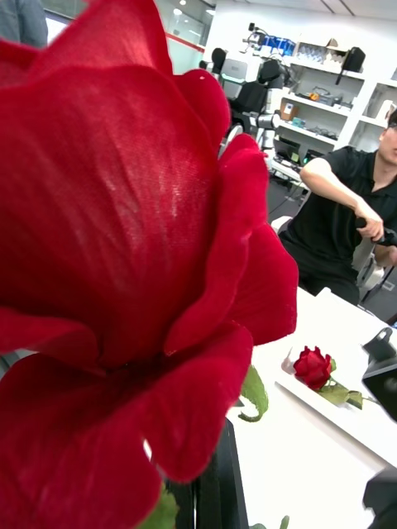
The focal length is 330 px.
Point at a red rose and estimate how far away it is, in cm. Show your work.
Position in the image: (313, 369)
Opposite edges: (303, 382), (321, 356)
Size in pixels = √((321 − 303)² + (382 − 356)²) = 32 px
Physical size ≈ 6.2 cm
Distance = focal length × physical size ÷ size in pixels = 330 × 6.2 ÷ 32 = 63.9 cm
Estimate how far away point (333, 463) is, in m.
0.52
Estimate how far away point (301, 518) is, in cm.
43.1
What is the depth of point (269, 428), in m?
0.54
